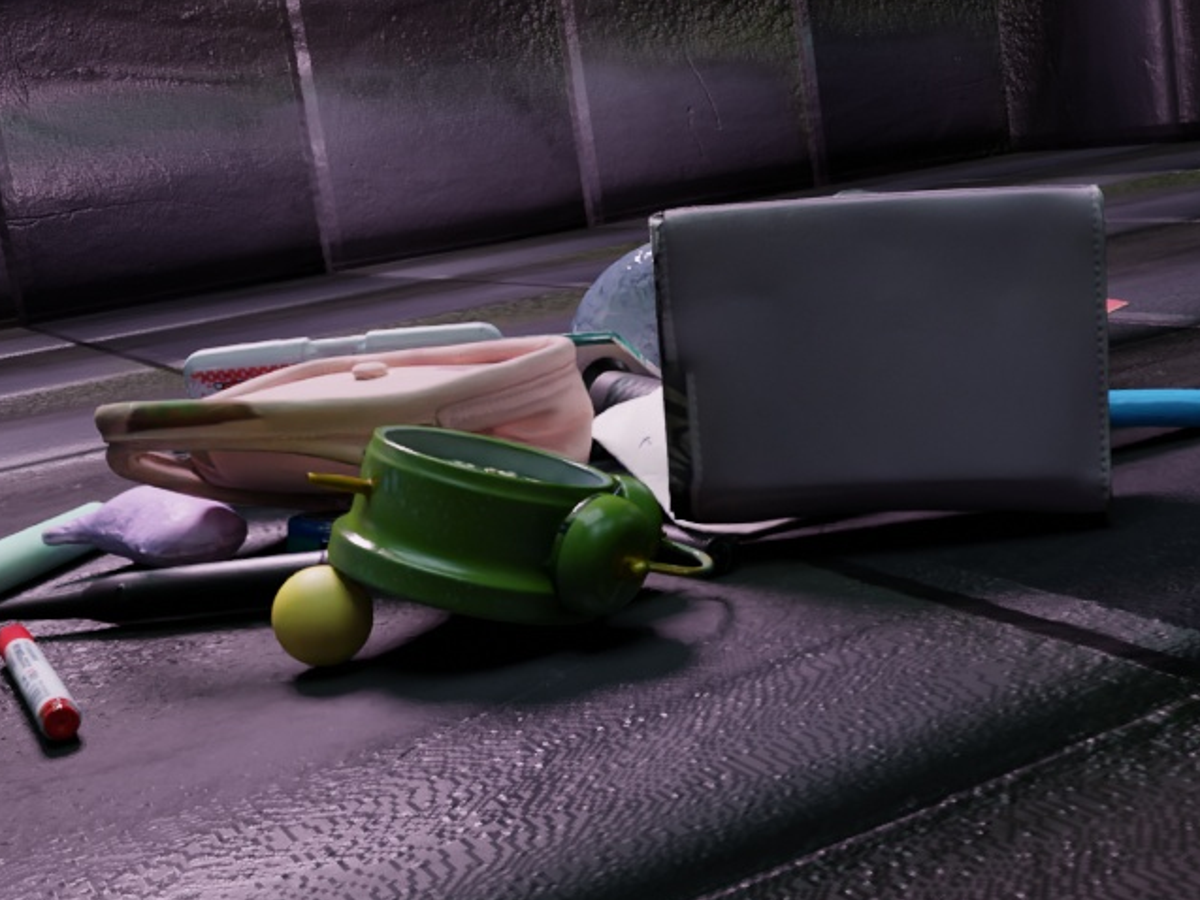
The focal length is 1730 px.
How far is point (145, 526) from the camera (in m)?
0.89
